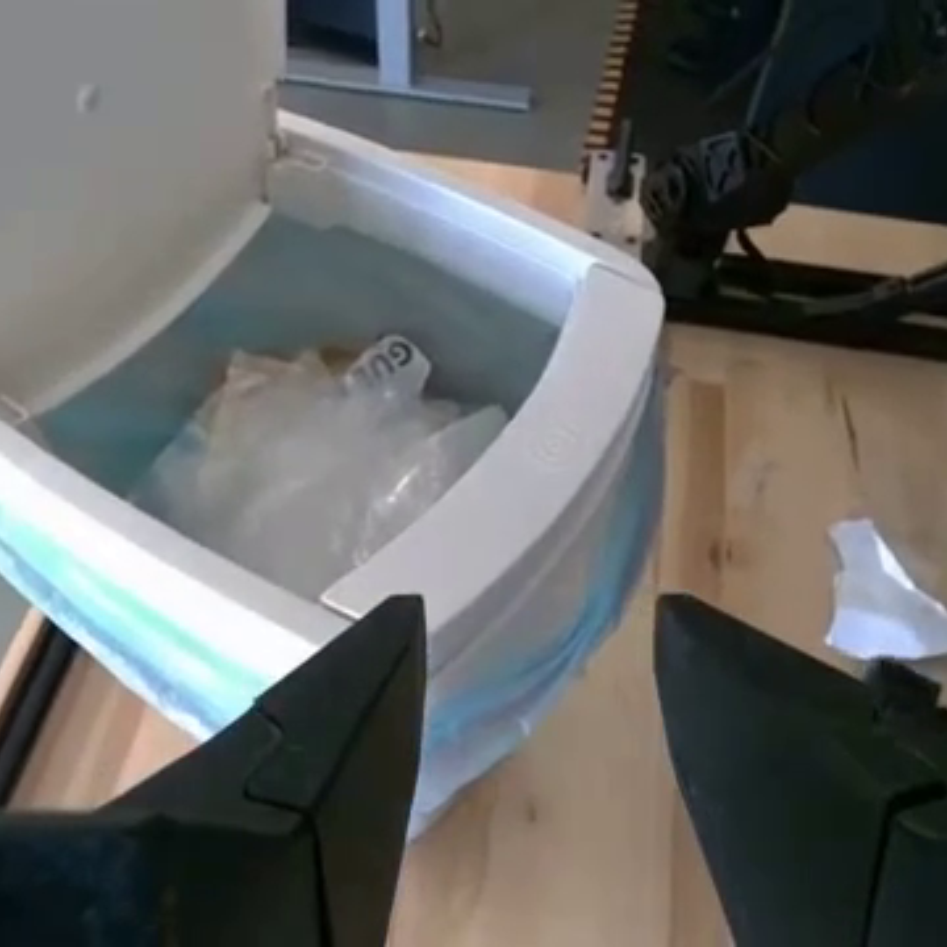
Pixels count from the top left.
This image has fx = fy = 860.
How far are the tips of the gripper jaws from the light-blue bag seen at (509, 679)?
=> 6.2 inches.
